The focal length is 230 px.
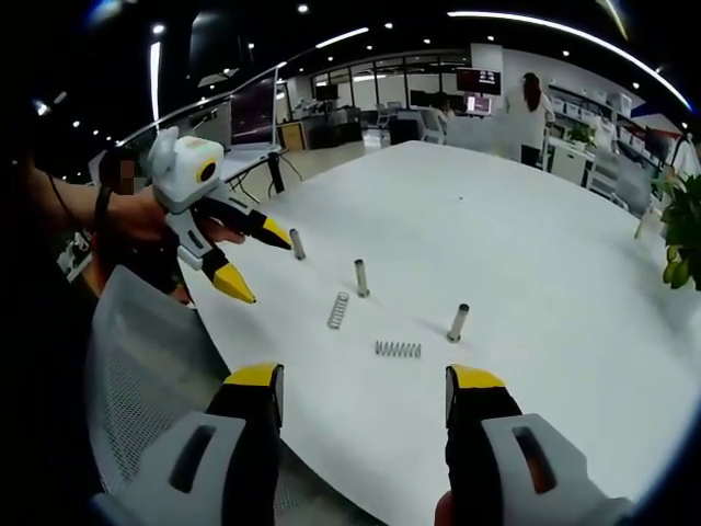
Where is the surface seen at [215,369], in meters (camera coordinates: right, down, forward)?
(-0.208, 0.147, 0.263)

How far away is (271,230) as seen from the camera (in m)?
0.265

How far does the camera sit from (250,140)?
23.21 inches

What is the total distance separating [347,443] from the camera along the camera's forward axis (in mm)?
178

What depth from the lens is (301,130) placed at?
14.405ft

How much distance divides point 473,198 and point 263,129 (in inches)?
23.55

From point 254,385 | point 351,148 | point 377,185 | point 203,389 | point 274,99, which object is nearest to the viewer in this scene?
point 254,385

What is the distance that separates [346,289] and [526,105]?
245.2 centimetres

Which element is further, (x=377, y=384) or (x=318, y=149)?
(x=318, y=149)

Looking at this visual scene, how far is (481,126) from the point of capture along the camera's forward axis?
3.284 ft

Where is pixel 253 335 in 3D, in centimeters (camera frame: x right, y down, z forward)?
(-14.7, 9.4, 28.8)

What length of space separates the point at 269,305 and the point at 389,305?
6.93 inches

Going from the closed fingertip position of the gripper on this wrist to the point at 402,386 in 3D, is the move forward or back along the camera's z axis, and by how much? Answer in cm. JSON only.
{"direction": "forward", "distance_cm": 9.4}

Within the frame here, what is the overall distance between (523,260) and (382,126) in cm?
546.1

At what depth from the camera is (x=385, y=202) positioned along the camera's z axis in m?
0.537

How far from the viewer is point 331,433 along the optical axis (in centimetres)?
18.7

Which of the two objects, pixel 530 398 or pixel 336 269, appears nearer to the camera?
pixel 530 398

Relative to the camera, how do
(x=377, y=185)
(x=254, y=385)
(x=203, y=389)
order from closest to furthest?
(x=254, y=385) < (x=203, y=389) < (x=377, y=185)

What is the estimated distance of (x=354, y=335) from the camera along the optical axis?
27.6cm

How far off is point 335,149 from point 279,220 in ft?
15.001

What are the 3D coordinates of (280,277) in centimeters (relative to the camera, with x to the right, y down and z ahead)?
(-13.1, 1.7, 37.2)

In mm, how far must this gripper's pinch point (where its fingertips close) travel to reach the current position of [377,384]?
118

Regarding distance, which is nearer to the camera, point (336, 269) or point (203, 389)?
point (203, 389)

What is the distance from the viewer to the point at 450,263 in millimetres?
352

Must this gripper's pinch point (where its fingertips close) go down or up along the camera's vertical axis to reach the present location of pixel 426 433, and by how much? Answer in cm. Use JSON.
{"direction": "down", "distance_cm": 9.9}

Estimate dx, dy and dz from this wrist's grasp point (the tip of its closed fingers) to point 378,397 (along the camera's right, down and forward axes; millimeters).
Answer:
(15, 72, 88)

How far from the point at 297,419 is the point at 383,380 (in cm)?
10.3
